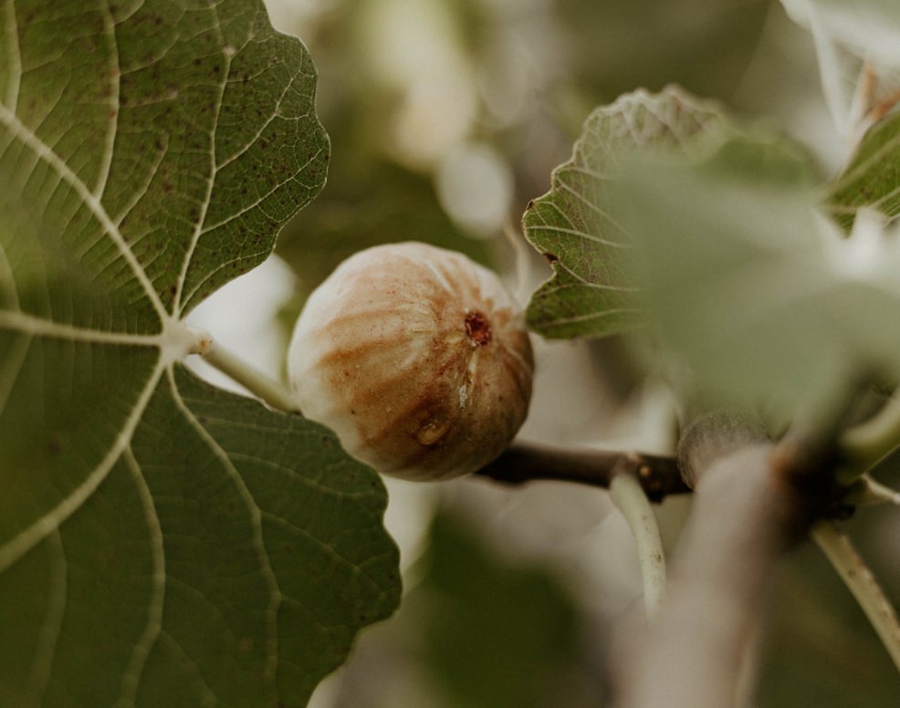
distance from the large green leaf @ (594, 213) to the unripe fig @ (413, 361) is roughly four centimetres
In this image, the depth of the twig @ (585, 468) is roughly twenty-four centimetres.
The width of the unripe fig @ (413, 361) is four centimetres.
